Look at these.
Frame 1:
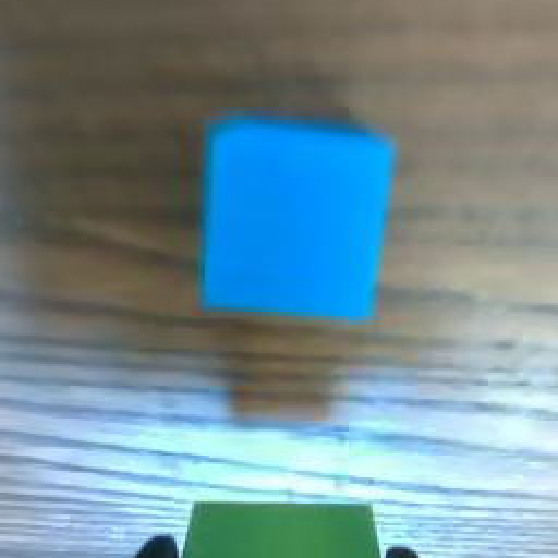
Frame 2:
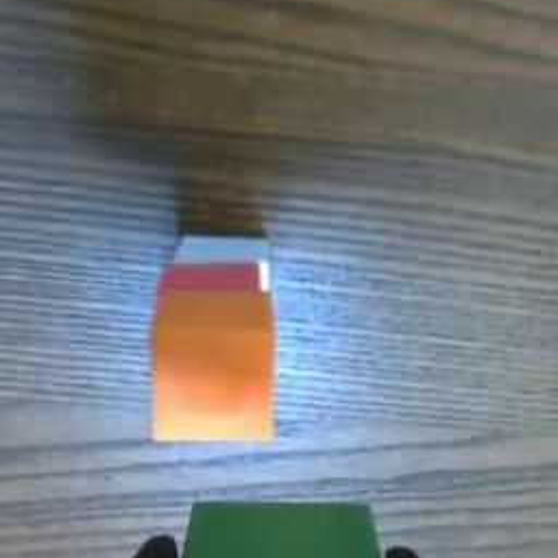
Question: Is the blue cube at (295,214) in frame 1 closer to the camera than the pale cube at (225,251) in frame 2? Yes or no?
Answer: Yes.

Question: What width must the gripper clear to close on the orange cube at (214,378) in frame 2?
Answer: 2.5 cm.

